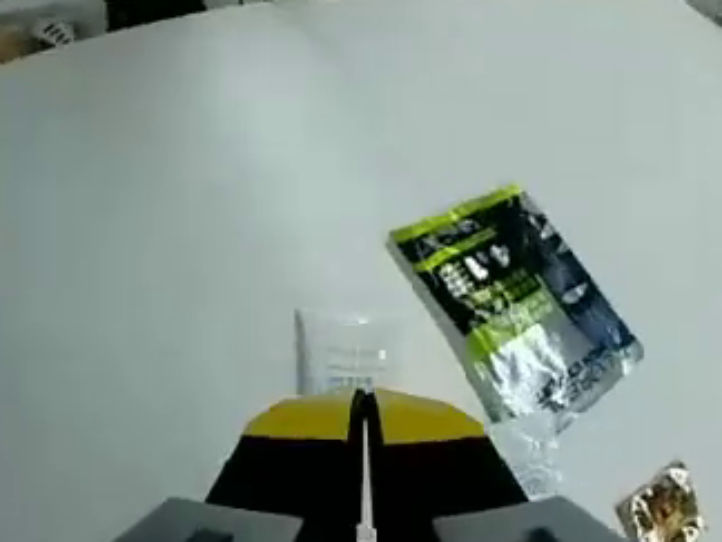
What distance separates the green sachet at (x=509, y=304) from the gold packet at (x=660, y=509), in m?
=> around 0.180 metres
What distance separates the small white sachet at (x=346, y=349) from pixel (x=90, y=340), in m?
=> around 0.143 metres
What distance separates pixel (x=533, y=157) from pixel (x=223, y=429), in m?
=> around 0.300 metres
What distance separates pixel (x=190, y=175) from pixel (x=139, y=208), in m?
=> around 0.041 metres
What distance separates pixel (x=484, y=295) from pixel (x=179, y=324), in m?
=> around 0.179 metres
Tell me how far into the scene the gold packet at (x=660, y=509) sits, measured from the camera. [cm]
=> around 23.2 centimetres
